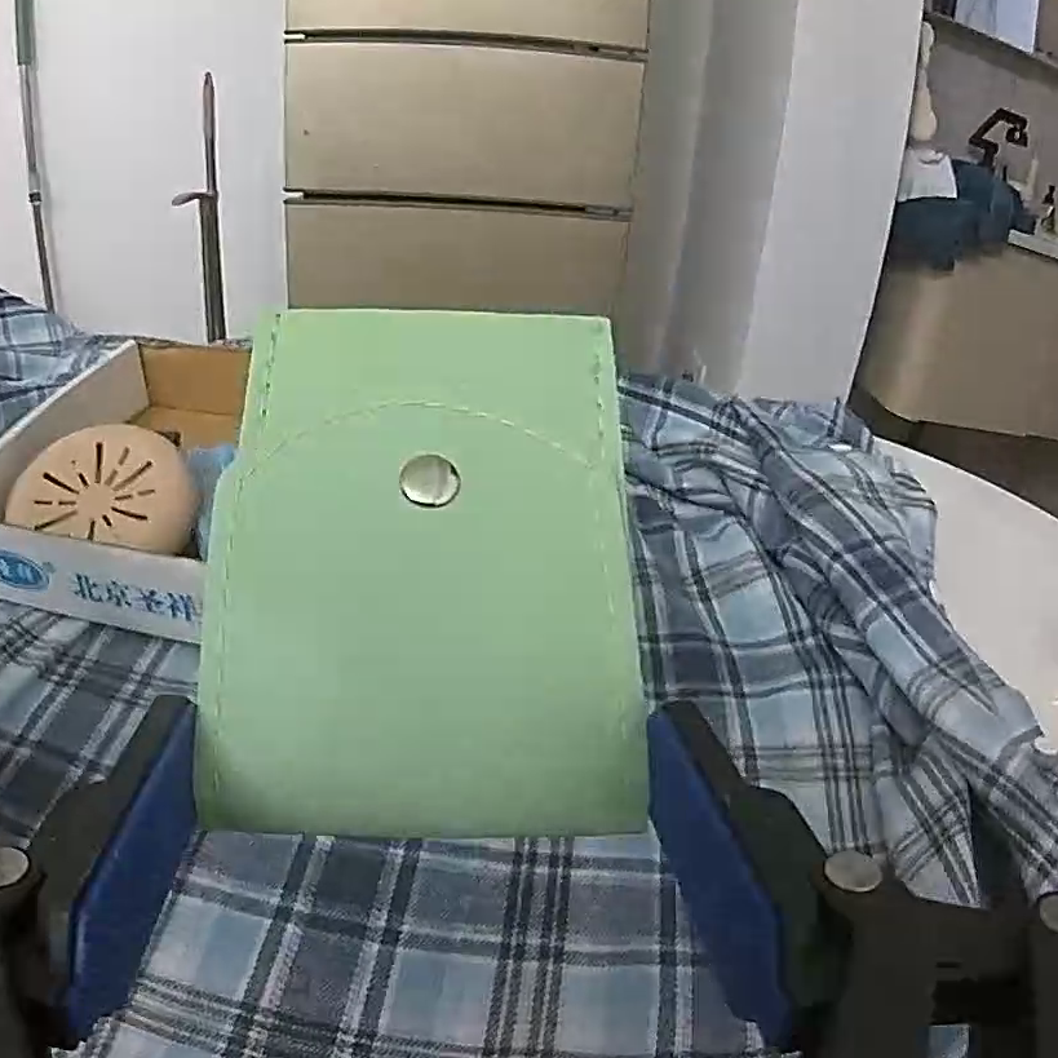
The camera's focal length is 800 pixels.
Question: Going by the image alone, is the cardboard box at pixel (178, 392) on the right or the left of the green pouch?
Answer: left

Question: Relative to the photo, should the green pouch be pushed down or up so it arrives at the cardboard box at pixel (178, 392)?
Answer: up

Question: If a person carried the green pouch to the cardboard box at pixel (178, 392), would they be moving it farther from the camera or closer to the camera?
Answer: farther

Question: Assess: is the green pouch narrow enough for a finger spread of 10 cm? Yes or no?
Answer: yes

